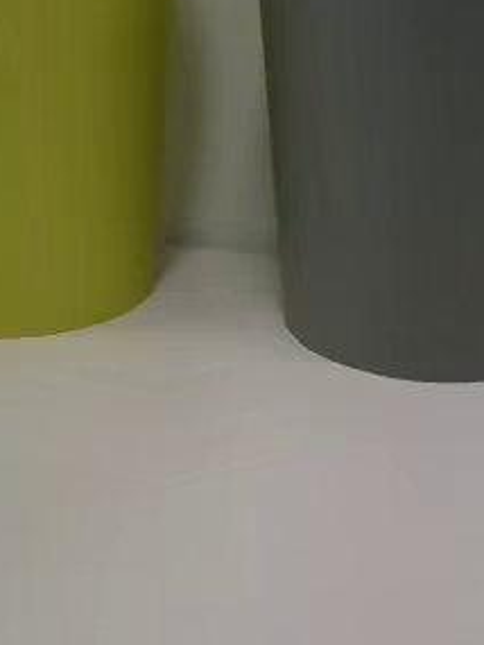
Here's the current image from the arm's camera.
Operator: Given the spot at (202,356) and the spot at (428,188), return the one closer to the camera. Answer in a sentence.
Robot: It looks like the spot at (428,188) is nearer.
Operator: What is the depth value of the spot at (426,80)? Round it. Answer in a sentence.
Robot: That's 0.37 m.
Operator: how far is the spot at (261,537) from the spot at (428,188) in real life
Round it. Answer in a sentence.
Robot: It's about 0.17 m.
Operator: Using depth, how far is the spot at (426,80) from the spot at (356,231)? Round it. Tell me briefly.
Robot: About 0.08 m.
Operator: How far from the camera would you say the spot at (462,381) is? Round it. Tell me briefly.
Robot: 0.43 m, roughly.
